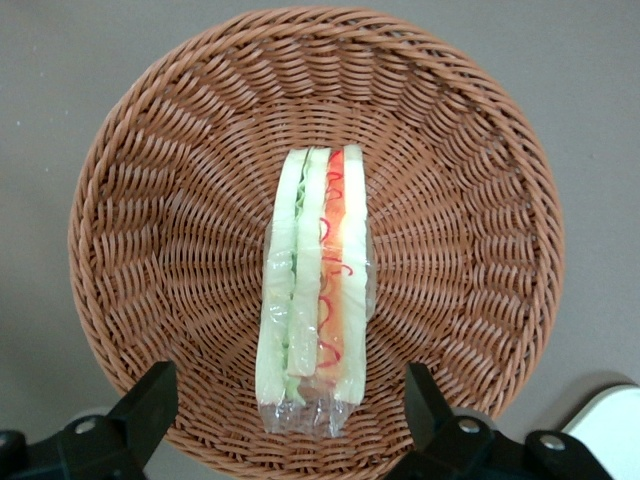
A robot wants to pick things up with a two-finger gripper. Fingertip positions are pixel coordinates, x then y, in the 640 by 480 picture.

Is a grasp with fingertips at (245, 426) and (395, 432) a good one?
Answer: No

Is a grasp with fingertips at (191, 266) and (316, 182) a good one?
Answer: No

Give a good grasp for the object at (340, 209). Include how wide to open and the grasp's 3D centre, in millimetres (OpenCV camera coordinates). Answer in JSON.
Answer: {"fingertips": [[245, 269], [393, 268]], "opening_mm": 73, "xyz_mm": [-2, 12, 192]}

